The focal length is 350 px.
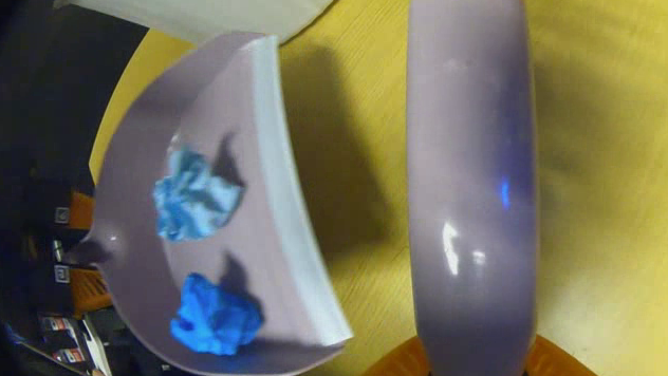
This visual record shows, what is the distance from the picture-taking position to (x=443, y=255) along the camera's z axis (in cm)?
8.4

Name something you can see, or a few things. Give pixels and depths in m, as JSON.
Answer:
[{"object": "broom", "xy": [471, 193], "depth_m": 0.080}]

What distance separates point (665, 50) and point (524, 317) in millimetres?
212

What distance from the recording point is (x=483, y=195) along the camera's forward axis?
79 mm

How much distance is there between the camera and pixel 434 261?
0.284 feet

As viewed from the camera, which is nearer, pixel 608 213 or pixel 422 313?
pixel 422 313

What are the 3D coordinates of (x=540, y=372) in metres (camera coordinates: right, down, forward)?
(0.059, 0.069, 0.078)

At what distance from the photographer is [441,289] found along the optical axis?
8.5cm

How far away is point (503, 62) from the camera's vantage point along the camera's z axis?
79mm

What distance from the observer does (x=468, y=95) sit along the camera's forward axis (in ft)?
0.266

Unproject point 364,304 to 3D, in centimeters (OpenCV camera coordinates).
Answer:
(1.6, 8.6, 21.1)

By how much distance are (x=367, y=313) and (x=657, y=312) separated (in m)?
0.194

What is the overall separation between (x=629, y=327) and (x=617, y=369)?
0.124 ft

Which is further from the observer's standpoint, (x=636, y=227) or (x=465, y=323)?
(x=636, y=227)

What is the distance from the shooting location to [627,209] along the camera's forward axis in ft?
0.446

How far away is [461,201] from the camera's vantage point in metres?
0.081

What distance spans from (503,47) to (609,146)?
12.4 centimetres
